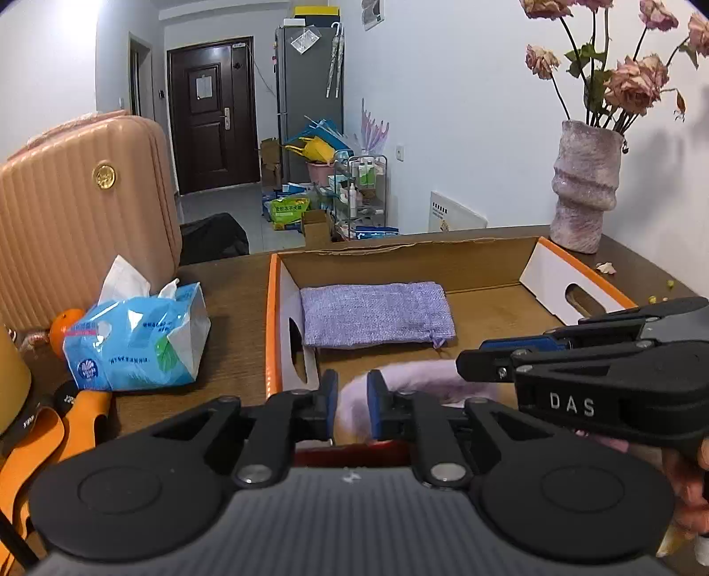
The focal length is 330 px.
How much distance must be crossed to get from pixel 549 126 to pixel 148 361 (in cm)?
103.4

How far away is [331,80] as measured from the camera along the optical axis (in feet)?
7.822

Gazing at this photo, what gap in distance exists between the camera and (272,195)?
116.19 inches

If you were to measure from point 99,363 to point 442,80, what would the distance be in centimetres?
148.8

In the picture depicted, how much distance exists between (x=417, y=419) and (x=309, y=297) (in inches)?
9.61

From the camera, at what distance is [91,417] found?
19.4 centimetres

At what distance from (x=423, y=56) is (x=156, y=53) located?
3557 mm

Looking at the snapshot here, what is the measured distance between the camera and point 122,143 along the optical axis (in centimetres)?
24.6

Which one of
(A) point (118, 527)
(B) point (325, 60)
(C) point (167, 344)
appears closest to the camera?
(A) point (118, 527)

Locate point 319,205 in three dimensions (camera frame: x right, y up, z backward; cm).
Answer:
(-25.9, 68.9, -247.0)

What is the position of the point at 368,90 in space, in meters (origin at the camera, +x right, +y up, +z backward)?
(0.099, 1.407, -1.961)

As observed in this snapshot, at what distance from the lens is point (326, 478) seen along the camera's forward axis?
5.8cm

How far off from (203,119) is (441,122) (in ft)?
12.099

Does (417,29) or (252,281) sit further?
(417,29)

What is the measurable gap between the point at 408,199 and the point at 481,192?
635 mm

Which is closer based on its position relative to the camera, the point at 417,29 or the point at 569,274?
the point at 569,274

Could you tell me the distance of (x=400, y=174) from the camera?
69.21 inches

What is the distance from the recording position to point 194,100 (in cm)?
343.0

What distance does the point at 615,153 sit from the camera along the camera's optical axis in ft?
1.286

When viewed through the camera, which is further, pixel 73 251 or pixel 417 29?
pixel 417 29

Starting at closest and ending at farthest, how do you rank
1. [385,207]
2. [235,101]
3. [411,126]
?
1. [411,126]
2. [385,207]
3. [235,101]

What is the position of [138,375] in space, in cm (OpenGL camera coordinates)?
(-18.0, -6.7, -22.9)

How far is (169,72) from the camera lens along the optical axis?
3094mm
